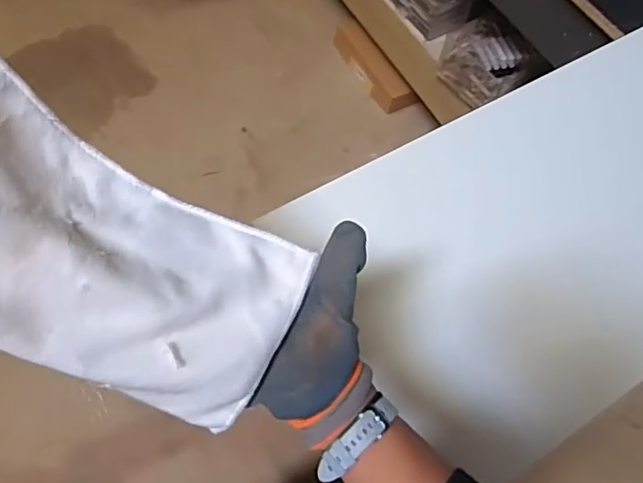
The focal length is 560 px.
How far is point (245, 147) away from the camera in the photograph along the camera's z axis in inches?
66.05

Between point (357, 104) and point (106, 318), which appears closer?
point (106, 318)

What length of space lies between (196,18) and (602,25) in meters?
1.448

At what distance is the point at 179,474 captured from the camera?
133.0 centimetres

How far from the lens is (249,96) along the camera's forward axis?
1673 millimetres

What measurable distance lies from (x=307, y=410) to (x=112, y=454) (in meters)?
1.151

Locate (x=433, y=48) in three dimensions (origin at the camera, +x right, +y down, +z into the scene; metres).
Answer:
(0.302, -0.519, 1.457)

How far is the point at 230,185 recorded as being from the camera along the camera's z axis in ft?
5.567

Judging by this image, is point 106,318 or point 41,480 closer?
point 106,318

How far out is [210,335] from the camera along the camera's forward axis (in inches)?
13.98

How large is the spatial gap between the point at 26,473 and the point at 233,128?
1045 mm

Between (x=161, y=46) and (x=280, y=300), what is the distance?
1692 mm

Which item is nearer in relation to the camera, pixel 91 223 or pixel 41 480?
pixel 91 223

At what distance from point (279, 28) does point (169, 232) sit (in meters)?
1.675

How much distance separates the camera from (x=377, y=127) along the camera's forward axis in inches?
67.13

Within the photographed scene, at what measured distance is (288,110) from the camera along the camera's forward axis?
162.4 cm

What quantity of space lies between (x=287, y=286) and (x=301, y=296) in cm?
1.2

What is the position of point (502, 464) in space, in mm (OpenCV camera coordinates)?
(192, 236, 610)

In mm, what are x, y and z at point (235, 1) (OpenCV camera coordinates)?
(-316, -880, 1972)

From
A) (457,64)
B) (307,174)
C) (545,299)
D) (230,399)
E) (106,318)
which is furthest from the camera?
(307,174)

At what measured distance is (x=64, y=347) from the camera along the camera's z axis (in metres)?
0.316

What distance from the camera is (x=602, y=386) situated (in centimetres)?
78.3

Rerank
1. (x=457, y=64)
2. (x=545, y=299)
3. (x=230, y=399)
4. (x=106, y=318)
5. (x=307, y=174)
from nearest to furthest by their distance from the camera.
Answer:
(x=106, y=318)
(x=230, y=399)
(x=545, y=299)
(x=457, y=64)
(x=307, y=174)
